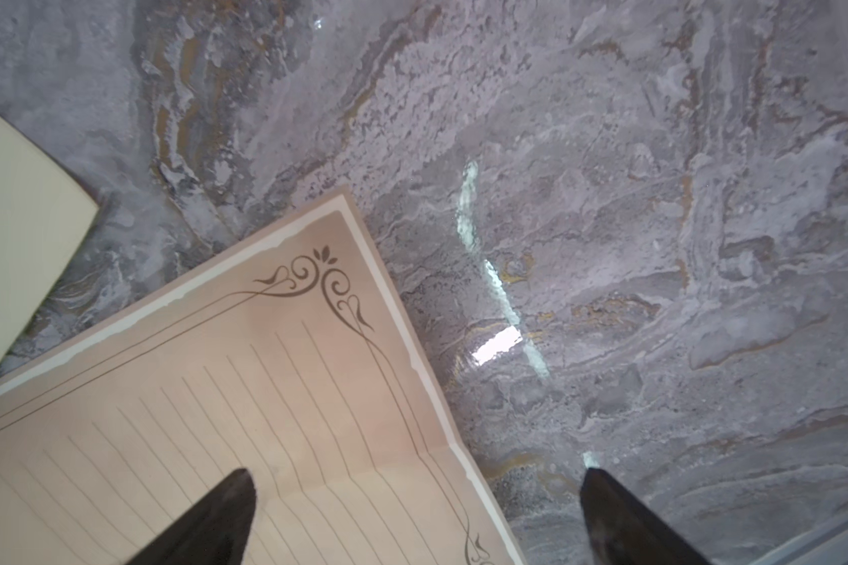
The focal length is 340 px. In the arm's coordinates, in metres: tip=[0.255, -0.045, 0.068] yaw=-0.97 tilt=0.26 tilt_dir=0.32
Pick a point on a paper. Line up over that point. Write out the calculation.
Paper: pixel (264, 368)
Where the gripper would land: (409, 415)
Offset right in the image ≈ -0.057 m
Offset up in the image ≈ 0.014 m
Image right, in the arm's axes = (cos(yaw), sin(yaw)) = (cos(-0.97), sin(-0.97)) = (0.565, -0.825)
Image up, in the arm's axes = (-sin(yaw), cos(yaw)) = (0.825, 0.565)
Move = offset right × image right + offset up × image up = -0.057 × (0.565, -0.825) + 0.014 × (0.825, 0.565) = (-0.021, 0.055) m
New position = tip + move = (0.255, -0.045) + (-0.021, 0.055) = (0.234, 0.010) m
Length of the move = √((-0.021)² + 0.055²) = 0.059 m
Already lined up (within 0.02 m)? 0.059 ≥ 0.02, so no
